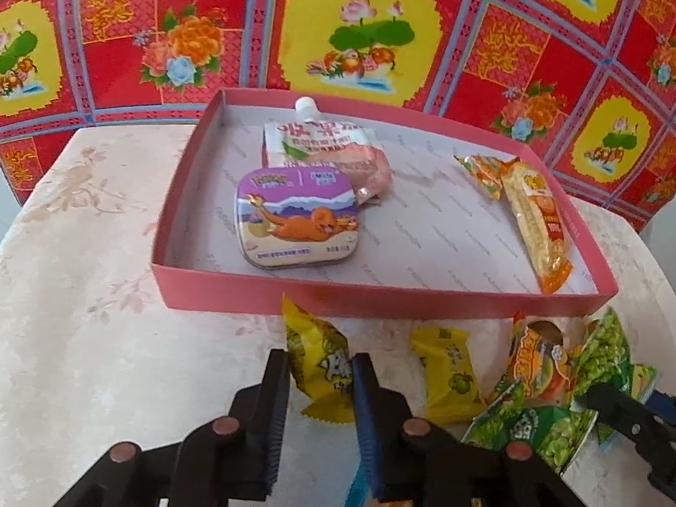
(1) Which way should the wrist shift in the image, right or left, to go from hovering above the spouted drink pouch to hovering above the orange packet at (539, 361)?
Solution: right
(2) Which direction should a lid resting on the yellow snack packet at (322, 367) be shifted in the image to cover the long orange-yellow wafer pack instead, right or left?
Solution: right
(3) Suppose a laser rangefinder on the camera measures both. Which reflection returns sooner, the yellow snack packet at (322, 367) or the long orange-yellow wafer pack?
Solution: the yellow snack packet
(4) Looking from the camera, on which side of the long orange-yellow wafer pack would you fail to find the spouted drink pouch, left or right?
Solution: right
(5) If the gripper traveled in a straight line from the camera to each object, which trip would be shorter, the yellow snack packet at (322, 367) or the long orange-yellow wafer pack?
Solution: the yellow snack packet
